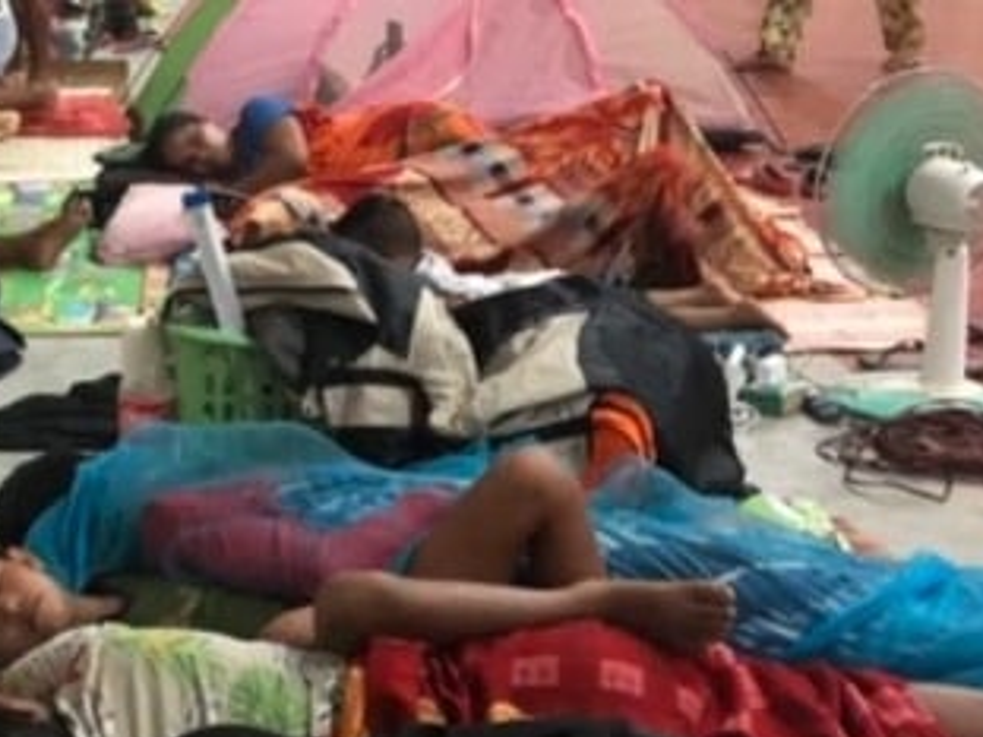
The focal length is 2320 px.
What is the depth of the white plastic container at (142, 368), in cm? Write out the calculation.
Endpoints: (147, 318), (147, 424)
True size ≈ 16.4 cm
Size in pixels = 424 - 318 = 106 px
Depth = focal length × true size / size in pixels = 2320 × 16.4 / 106 = 358.9 cm
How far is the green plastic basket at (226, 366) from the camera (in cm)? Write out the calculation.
Endpoints: (173, 411), (290, 411)
True size ≈ 17.2 cm
Size in pixels = 290 - 173 = 117 px
Depth = focal length × true size / size in pixels = 2320 × 17.2 / 117 = 341.1 cm
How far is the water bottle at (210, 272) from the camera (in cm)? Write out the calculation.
Endpoints: (197, 187), (230, 334)
True size ≈ 22.1 cm
Size in pixels = √((230 - 197)² + (334 - 187)²) = 151 px
Depth = focal length × true size / size in pixels = 2320 × 22.1 / 151 = 339.5 cm
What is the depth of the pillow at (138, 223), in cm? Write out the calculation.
Endpoints: (96, 239), (193, 239)
True size ≈ 21.4 cm
Size in pixels = 193 - 96 = 97 px
Depth = focal length × true size / size in pixels = 2320 × 21.4 / 97 = 511.8 cm
